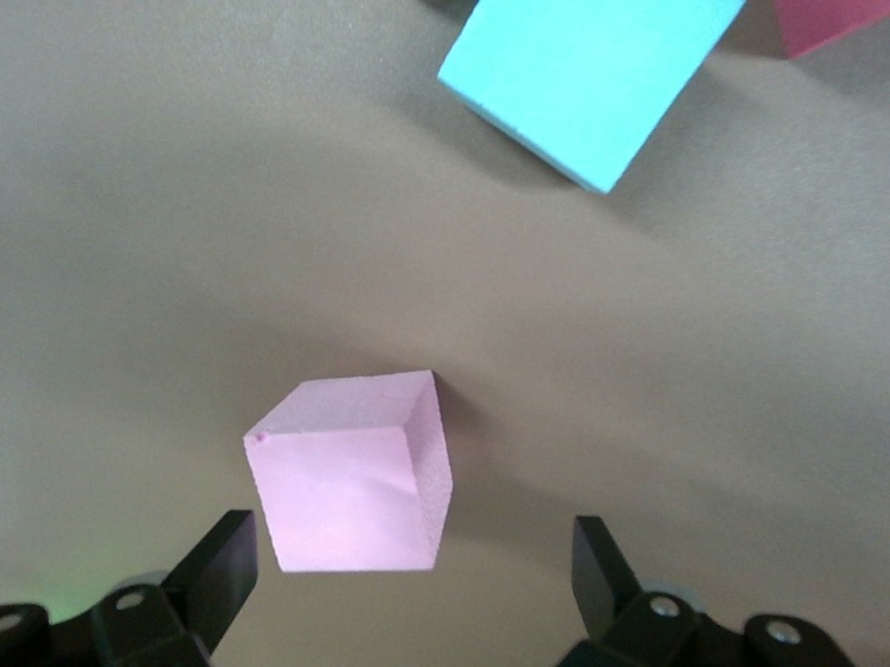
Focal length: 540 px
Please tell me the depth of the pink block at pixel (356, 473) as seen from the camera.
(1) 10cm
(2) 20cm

2

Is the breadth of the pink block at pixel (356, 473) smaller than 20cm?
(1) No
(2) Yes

2

